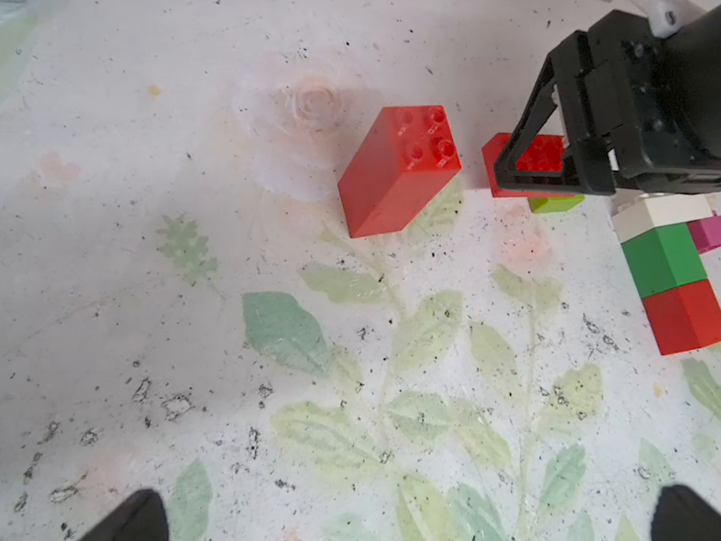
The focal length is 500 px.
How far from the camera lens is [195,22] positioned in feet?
0.963

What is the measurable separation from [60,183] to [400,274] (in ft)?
0.558

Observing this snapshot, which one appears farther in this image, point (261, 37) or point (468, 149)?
point (468, 149)

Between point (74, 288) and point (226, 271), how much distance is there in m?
0.063

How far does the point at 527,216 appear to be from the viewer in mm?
326

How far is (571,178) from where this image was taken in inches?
8.88

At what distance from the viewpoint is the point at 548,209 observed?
12.76 inches

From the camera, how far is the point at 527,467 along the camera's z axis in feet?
0.903

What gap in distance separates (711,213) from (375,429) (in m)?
0.281

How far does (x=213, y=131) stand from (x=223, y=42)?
0.055 metres

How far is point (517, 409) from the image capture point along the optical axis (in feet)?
0.929

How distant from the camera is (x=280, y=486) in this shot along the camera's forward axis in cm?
23.9

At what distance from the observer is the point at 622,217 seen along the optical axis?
33.9cm

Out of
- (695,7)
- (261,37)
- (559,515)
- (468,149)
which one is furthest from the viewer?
(468,149)

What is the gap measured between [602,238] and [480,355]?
13.4 cm

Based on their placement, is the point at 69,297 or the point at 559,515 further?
the point at 559,515

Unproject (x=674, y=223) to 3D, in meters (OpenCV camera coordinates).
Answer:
(0.216, -0.030, 0.321)

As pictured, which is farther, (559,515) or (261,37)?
(261,37)

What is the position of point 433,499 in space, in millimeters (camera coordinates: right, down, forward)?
(38, 106, 256)

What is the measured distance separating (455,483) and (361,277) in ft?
0.365

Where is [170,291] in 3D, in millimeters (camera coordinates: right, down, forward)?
(-87, 8, 249)

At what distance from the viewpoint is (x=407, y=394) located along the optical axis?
0.268m

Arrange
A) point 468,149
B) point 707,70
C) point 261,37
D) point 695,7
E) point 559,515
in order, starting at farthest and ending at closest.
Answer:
1. point 468,149
2. point 261,37
3. point 559,515
4. point 695,7
5. point 707,70
